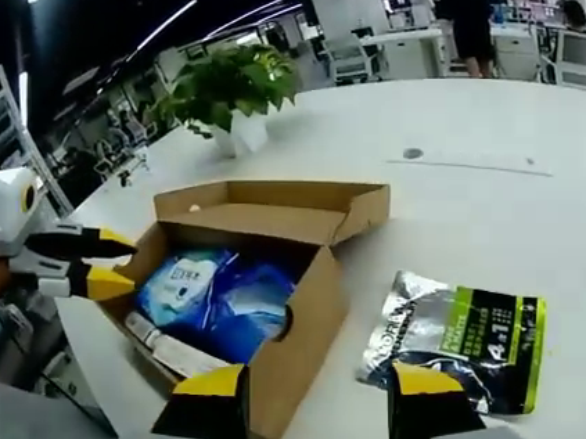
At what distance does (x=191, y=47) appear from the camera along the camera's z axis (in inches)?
216.39

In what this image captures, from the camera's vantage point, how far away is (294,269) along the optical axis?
27.2 centimetres

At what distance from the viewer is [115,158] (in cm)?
488.6

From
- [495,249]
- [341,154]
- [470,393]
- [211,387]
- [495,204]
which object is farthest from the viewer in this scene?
[341,154]

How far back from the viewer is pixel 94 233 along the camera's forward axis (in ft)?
0.860

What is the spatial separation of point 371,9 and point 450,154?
529.8cm

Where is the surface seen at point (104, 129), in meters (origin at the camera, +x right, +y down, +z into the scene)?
(-4.103, -2.006, 5.166)

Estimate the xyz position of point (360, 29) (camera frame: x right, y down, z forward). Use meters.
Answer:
(1.149, -3.491, 4.402)

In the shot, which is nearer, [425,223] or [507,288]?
[507,288]

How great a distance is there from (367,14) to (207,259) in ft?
18.130

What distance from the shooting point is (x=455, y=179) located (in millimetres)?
380

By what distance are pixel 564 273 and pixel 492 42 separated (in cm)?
277.6

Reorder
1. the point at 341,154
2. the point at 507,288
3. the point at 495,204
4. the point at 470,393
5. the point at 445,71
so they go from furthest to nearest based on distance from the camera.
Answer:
the point at 445,71 → the point at 341,154 → the point at 495,204 → the point at 507,288 → the point at 470,393

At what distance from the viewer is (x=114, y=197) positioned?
1.046 metres

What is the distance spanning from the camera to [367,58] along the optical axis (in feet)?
9.153

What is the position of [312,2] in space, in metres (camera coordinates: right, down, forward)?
(0.274, -4.221, 4.482)

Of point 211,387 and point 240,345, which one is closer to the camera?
point 211,387

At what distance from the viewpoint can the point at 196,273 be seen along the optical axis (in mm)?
340

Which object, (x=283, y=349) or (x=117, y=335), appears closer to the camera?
(x=283, y=349)

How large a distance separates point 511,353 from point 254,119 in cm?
73.5

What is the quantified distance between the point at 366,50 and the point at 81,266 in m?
3.429

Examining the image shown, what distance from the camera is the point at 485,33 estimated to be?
1.731 metres

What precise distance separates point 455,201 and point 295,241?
0.771ft
